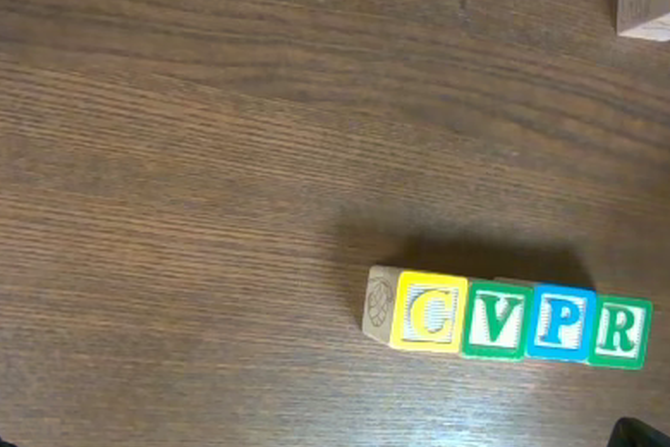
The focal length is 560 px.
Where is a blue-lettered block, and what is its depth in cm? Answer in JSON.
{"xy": [562, 317], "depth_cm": 22.7}
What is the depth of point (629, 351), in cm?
23.9
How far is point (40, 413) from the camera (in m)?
0.210
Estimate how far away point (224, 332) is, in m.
0.225
